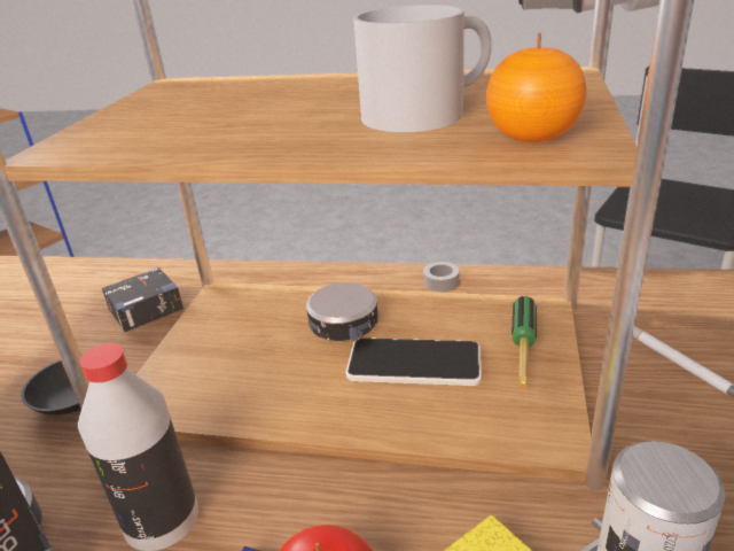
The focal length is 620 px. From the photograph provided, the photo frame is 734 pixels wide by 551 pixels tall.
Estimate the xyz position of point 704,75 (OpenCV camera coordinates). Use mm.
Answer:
(1094, -648, 2007)

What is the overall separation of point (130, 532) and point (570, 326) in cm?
50.4

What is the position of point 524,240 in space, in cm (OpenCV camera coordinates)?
(73.2, -16.2, 287.6)

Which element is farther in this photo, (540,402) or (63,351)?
(540,402)

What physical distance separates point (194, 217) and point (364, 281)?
243mm

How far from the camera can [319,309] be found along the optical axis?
727 mm

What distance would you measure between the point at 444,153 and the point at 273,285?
17.88 inches

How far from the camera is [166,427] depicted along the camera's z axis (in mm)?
486

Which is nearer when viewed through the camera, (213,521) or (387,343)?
(213,521)

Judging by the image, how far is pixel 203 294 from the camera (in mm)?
842

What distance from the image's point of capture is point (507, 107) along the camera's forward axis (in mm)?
424

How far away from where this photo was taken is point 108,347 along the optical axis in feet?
1.515

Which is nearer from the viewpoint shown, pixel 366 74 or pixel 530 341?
pixel 366 74

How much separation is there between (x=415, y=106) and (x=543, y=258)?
92.83 inches

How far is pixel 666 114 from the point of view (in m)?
0.369

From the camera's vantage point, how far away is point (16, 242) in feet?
1.705

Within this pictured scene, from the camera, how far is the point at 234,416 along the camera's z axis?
0.633 meters
